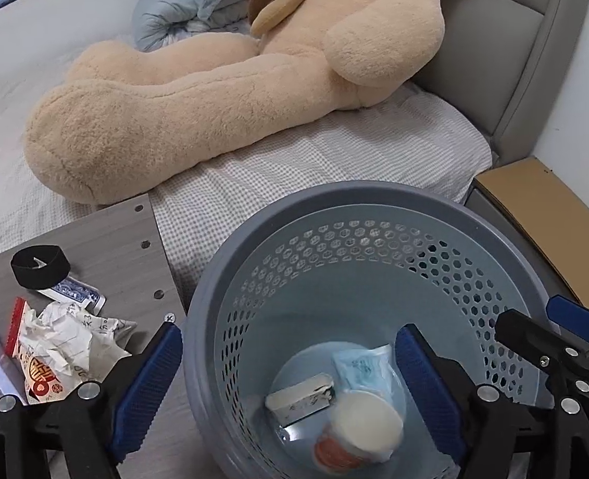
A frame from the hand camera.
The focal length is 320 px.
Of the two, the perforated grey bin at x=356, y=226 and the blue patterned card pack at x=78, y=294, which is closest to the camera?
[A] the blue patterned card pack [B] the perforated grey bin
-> [A]
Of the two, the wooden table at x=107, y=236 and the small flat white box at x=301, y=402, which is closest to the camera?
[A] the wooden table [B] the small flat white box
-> [A]
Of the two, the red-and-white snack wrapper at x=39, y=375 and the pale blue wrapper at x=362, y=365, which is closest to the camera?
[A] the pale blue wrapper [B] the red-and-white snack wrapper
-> [B]
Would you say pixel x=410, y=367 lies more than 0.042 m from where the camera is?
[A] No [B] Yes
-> [B]
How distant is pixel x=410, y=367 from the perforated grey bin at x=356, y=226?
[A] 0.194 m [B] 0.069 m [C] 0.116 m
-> [A]
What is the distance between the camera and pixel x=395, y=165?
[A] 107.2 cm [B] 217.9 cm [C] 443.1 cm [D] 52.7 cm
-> [D]
